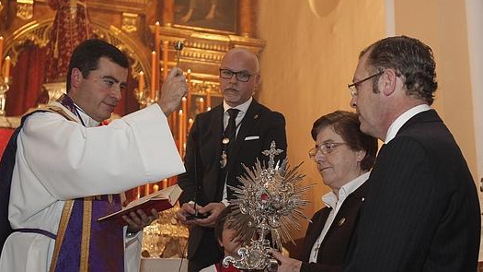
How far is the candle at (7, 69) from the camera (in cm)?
754.7
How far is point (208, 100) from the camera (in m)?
8.562
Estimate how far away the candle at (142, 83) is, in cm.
780.5
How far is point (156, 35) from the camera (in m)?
8.430
